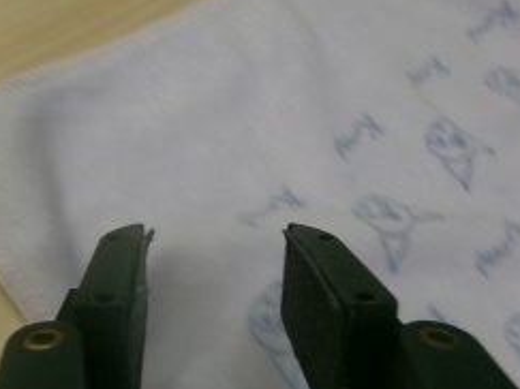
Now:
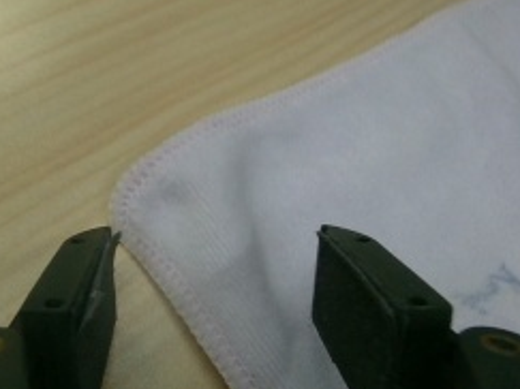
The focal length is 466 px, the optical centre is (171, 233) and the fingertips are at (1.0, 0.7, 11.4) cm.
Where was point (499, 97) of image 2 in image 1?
[296, 46]
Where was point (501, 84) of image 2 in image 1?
[300, 35]
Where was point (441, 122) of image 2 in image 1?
[241, 71]
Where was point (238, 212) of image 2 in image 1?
[33, 161]
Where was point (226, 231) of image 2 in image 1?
[23, 179]
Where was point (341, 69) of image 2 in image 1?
[151, 28]
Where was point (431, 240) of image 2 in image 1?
[222, 173]
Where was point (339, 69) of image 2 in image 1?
[150, 28]
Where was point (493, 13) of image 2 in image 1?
out of view
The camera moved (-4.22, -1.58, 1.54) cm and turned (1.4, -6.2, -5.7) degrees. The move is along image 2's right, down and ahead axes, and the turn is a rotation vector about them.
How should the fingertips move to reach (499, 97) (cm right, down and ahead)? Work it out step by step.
Match in image 1: (296, 46)
Lens distortion: small
With the camera's turn undone = (296, 46) rotated by (-1.4, 6.2, 5.7) degrees = (369, 68)
Parallax in x = 369 - 499 = -130 px
Pixels from centre = 369 - 171 = 198 px
Depth = (focal length * move right - pixels from centre * move ahead) / parallax = (466 * (-4.22) - 198 * 1.54) / (-130) = (-1966.52 - 304.92) / (-130) = -2271.44 / (-130) = 17.5 cm
Right of the camera ~ 12.5 cm
Down from the camera ~ -5.2 cm
Offset = (right, down, depth) - fingertips = (12.5, -5.2, 17.5) - (1.0, 0.7, 11.4) = (11.5, -5.9, 6.1) cm
If I closed now, would that point be between the fingertips? no
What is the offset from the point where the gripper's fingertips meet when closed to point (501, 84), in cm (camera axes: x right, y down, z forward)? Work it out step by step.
Match in image 1: (300, 35)
Lens distortion: small
With the camera's turn undone = (300, 35) rotated by (-1.4, 6.2, 5.7) degrees = (374, 58)
Parallax in x = 374 - 501 = -127 px
Pixels from centre = 374 - 171 = 203 px
Depth = (focal length * move right - pixels from centre * move ahead) / parallax = (466 * (-4.22) - 203 * 1.54) / (-127) = (-1966.52 - 312.62) / (-127) = -2279.14 / (-127) = 17.9 cm
Right of the camera ~ 12.8 cm
Down from the camera ~ -5.8 cm
Offset = (right, down, depth) - fingertips = (12.8, -5.8, 17.9) - (1.0, 0.7, 11.4) = (11.8, -6.5, 6.5) cm
If I closed now, would that point be between the fingertips? no
